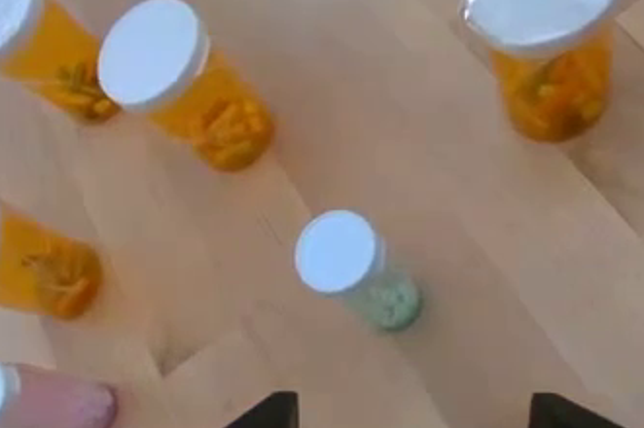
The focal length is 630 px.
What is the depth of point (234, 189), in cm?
28.4
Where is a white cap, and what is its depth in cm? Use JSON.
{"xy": [154, 51], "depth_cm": 23.0}
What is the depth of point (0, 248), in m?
0.25
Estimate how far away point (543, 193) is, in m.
0.23
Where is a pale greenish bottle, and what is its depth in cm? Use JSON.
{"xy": [345, 267], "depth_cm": 18.7}
